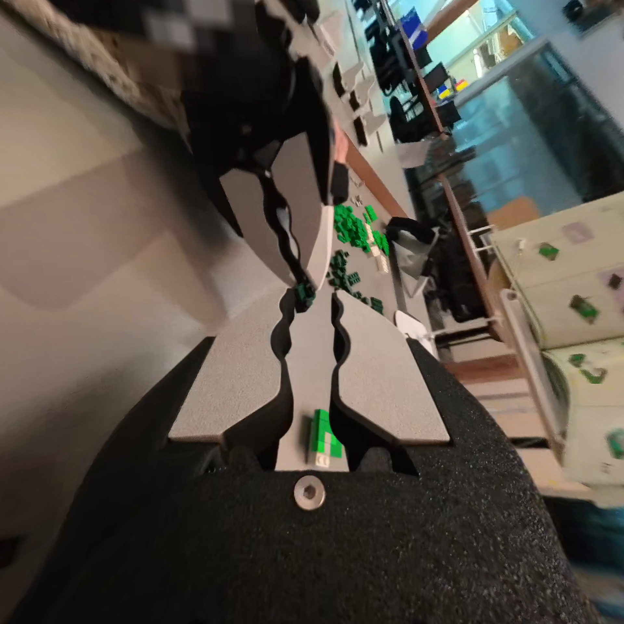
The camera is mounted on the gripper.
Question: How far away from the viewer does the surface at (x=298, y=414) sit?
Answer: Its depth is about 8.6 inches.

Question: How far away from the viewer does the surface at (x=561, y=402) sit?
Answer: Its depth is about 13.4 inches.

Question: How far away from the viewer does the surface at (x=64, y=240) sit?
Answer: Its depth is about 5.3 inches.

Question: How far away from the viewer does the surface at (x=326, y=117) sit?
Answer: Its depth is about 5.5 inches.

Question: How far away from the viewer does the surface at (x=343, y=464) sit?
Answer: Its depth is about 9.6 inches.

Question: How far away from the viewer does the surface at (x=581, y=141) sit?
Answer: Its depth is about 137.0 inches.

